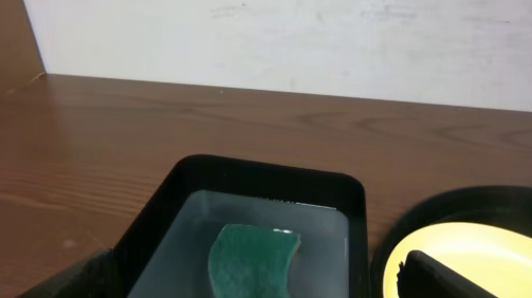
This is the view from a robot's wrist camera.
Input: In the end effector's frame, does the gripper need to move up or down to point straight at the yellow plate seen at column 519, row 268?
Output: Down
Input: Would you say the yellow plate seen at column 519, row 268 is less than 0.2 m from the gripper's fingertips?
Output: No
